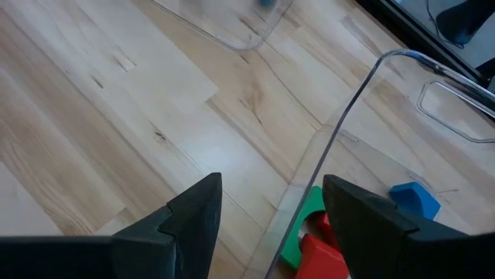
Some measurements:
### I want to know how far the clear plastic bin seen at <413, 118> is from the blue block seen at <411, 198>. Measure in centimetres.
10.7

